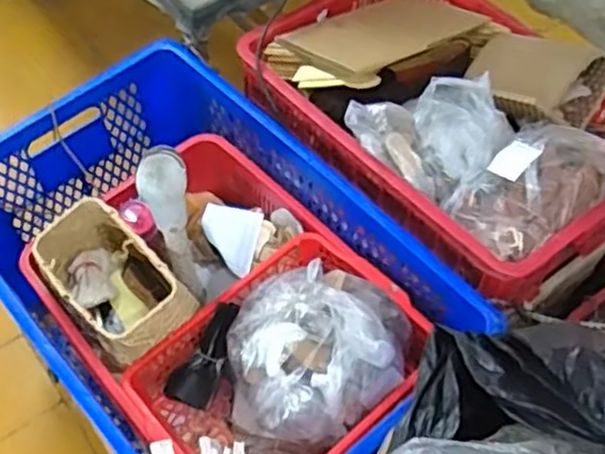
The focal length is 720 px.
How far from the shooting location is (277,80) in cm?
114.4

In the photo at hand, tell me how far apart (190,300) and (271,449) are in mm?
247

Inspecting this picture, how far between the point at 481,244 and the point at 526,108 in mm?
241

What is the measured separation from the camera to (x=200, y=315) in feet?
3.54

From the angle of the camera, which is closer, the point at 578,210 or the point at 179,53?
the point at 578,210

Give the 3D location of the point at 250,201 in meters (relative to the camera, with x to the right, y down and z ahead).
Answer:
(-0.098, -0.047, 1.329)

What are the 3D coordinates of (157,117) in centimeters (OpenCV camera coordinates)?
(-26.4, -19.8, 129.7)

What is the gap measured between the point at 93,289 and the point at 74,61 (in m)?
1.12

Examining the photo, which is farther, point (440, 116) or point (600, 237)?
point (600, 237)

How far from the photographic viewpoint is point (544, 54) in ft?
3.79

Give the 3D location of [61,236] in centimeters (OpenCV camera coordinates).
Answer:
(-37.1, 1.4, 107.5)

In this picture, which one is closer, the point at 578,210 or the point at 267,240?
the point at 578,210

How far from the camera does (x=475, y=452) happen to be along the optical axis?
0.66 meters

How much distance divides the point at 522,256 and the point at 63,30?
5.208 ft

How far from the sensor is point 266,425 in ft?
3.23

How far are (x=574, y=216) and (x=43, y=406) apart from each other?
1131mm

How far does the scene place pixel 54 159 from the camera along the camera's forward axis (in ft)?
3.99

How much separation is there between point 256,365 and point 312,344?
0.291ft

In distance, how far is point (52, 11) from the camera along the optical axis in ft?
6.90

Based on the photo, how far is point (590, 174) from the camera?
1028mm

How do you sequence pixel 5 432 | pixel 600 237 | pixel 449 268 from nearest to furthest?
pixel 449 268, pixel 600 237, pixel 5 432

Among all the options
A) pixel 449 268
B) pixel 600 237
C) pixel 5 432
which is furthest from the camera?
pixel 5 432

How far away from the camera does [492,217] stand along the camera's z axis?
1.00 metres
